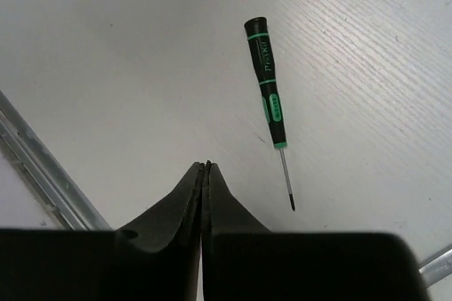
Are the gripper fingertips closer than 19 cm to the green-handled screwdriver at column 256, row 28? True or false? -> True
